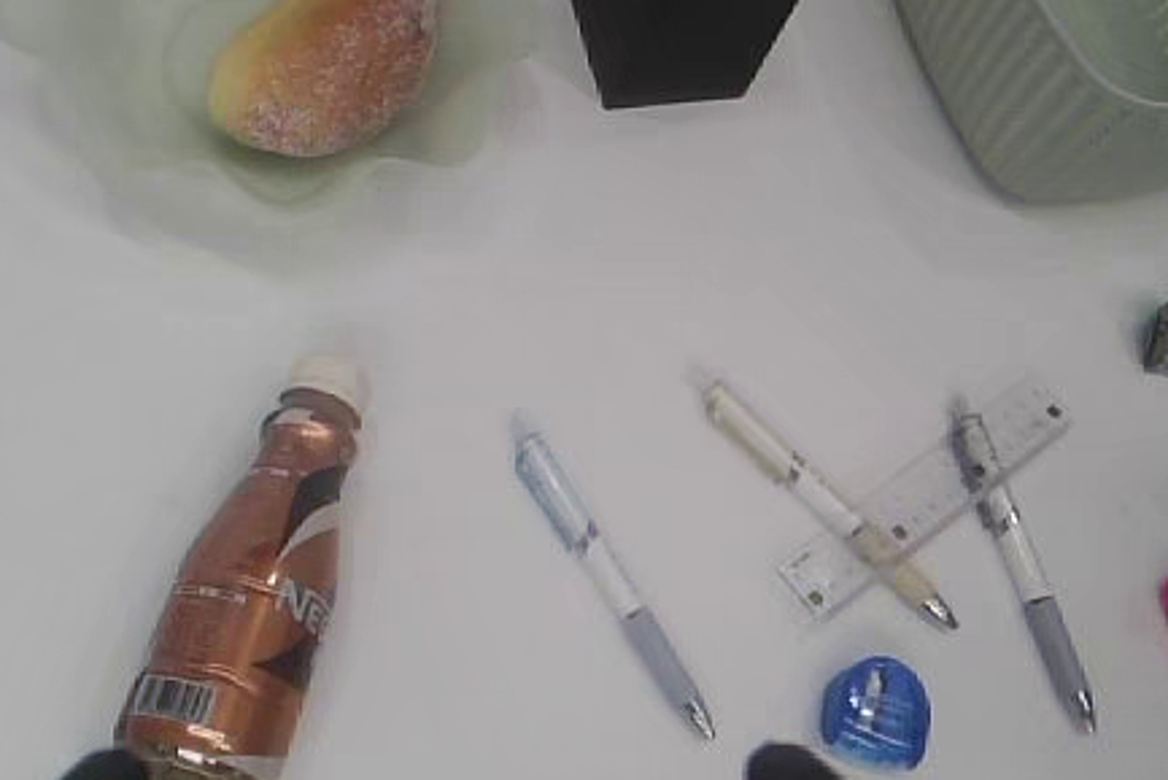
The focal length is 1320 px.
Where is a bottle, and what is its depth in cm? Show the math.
Location: (214, 705)
Endpoints: (193, 547), (332, 599)
Apparent span = sqrt((332 - 193)^2 + (599 - 547)^2) = 148 px
Physical span: about 5.1 cm
Distance = focal length * physical span / apparent span = 1320 * 5.1 / 148 = 45.5 cm
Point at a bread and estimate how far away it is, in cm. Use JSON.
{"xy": [322, 71], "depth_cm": 53.4}
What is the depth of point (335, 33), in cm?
53.4
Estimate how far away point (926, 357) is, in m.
0.592
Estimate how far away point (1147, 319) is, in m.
0.619
